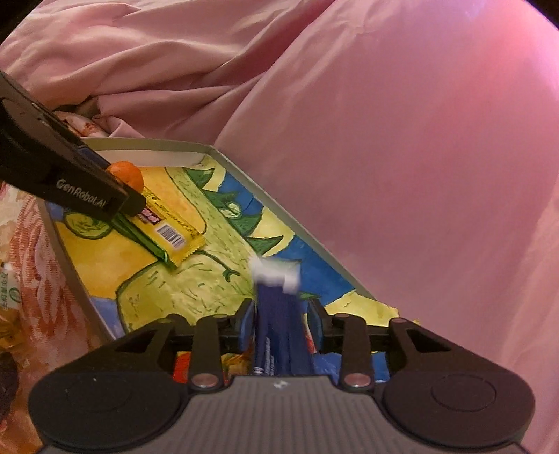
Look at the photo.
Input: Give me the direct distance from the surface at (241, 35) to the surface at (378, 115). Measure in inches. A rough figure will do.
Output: 10 in.
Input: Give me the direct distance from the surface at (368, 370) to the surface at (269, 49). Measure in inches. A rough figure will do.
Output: 15 in.
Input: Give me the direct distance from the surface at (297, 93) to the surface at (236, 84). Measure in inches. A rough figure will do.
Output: 4 in.
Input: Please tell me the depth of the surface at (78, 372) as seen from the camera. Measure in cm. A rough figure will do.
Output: 5 cm.
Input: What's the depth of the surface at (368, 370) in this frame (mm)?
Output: 59 mm.
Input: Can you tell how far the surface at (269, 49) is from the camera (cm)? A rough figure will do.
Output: 29 cm.
